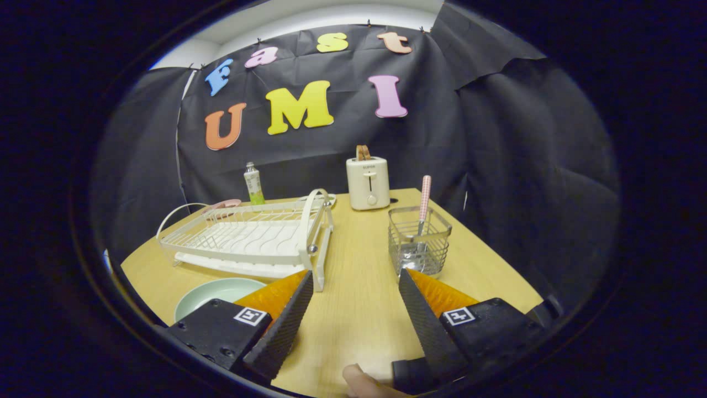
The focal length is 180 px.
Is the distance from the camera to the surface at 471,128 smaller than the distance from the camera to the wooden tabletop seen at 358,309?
no
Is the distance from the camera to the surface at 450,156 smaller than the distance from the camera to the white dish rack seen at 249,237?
no
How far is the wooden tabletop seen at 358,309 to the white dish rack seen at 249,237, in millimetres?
341 mm
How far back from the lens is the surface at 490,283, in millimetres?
185 mm
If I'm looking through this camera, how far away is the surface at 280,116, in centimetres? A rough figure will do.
73 cm
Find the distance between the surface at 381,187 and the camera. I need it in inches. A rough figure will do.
20 in
